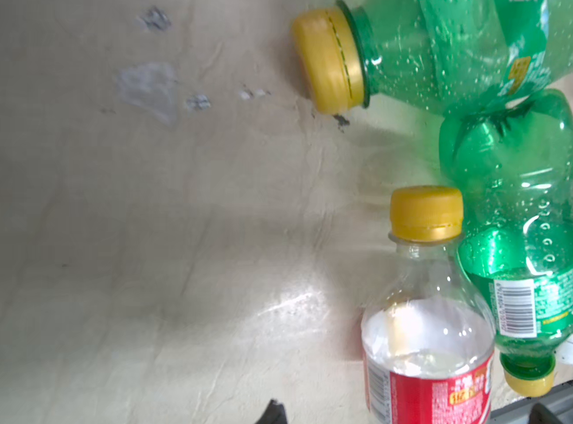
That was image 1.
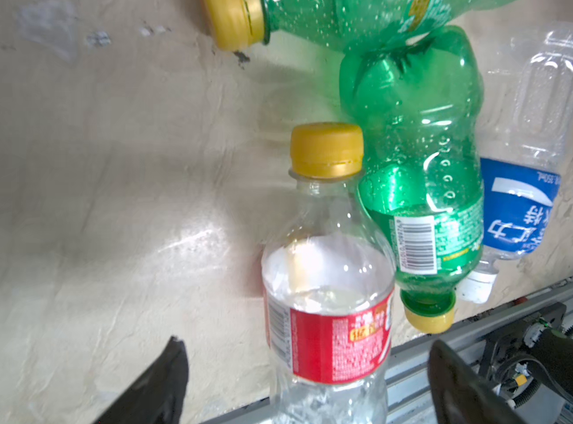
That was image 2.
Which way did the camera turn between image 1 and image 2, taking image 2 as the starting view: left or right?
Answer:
left
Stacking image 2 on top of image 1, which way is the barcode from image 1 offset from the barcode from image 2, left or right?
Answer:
right
